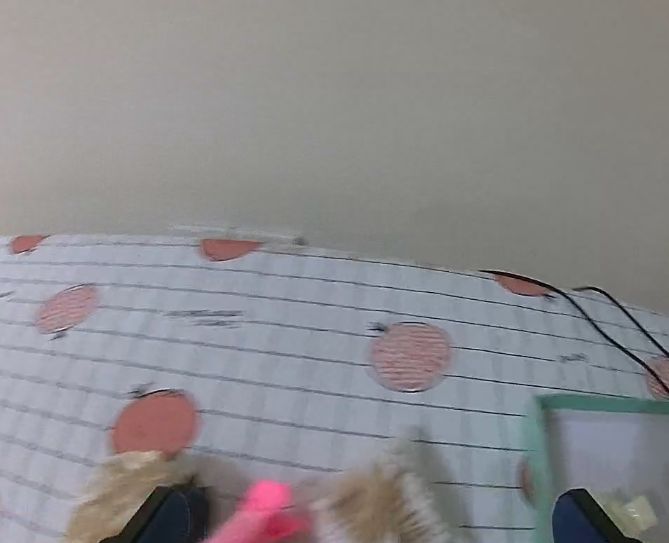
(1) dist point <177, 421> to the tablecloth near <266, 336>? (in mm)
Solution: Around 87 millimetres
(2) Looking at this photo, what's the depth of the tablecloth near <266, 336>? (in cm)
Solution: Around 30.0 centimetres
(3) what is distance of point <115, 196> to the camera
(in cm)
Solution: Around 43.3 centimetres
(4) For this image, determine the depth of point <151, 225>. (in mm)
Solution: Around 407 millimetres
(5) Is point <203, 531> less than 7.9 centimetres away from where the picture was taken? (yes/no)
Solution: No
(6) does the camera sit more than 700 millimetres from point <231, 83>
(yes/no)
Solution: No
